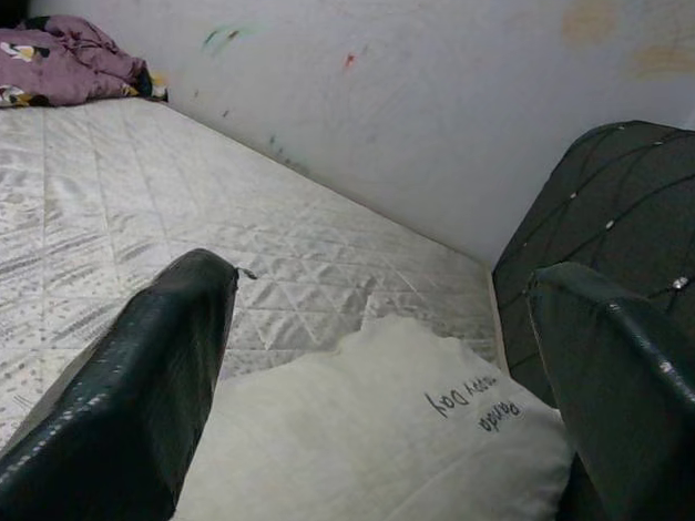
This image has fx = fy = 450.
Which of point (x=655, y=364) and point (x=605, y=147) is at the front, depth-wise? Answer in a sentence.
=> Checking point (x=655, y=364) against point (x=605, y=147), the one with less depth is point (x=655, y=364).
does point (x=310, y=348) sit closer to the lens than point (x=29, y=96) does
Return a boolean.
=> true
Tell me if point (x=259, y=468) is farther away than point (x=479, y=17). Return a boolean.
=> false
Please give distance of point (x=259, y=468) from point (x=655, y=364). In cm, please. Answer in a sentence.
=> The actual distance between point (x=259, y=468) and point (x=655, y=364) is close to 33.0 cm.
Point (x=160, y=140) is how far from the camera, in cm? Answer in a sentence.
=> The distance from the camera to point (x=160, y=140) is 122.5 cm.
Estimate the distance that separates point (x=310, y=348) and point (x=29, y=96). In cm, please. Answer in a sentence.
=> A string stretched from point (x=310, y=348) to point (x=29, y=96) would measure 92.9 cm.
